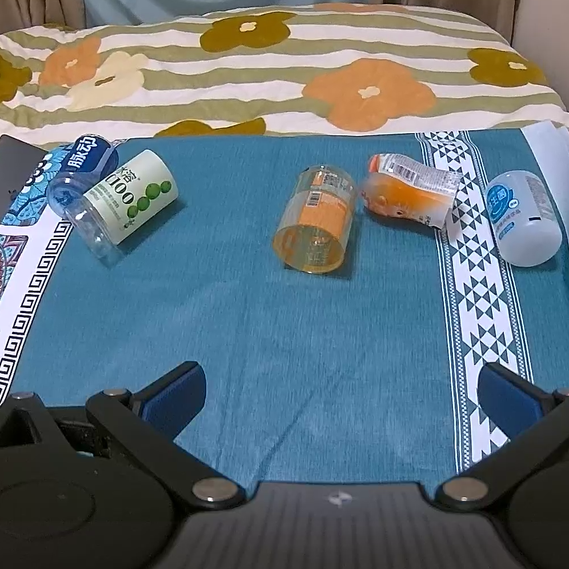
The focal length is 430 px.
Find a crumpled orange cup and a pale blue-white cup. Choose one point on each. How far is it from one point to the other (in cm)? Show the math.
Crumpled orange cup: at (409, 191), depth ≈ 36.8 cm
Pale blue-white cup: at (521, 216), depth ≈ 34.2 cm
Gap across the image ≈ 9.7 cm
Depth gap = 36.8 − 34.2 = 2.6 cm
Straight-line distance = √(gap across the image² + depth gap²) = √(9.7² + 2.6²) = 10.0 cm
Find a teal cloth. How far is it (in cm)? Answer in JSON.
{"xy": [230, 325], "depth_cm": 34.5}
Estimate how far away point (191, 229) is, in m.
0.408
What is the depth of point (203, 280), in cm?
37.1
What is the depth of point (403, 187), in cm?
36.9
